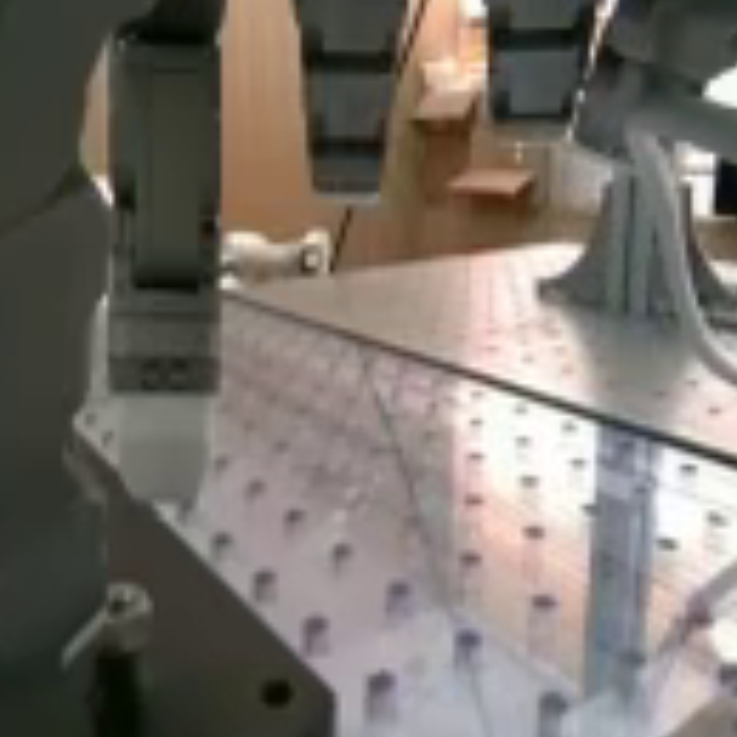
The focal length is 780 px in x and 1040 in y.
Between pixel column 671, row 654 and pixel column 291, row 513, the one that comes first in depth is pixel column 671, row 654.
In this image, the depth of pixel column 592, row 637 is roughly 178mm.
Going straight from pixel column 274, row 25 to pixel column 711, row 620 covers 3046mm.
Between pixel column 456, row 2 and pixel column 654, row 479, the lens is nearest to pixel column 654, row 479.
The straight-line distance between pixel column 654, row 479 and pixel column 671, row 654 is 93mm.
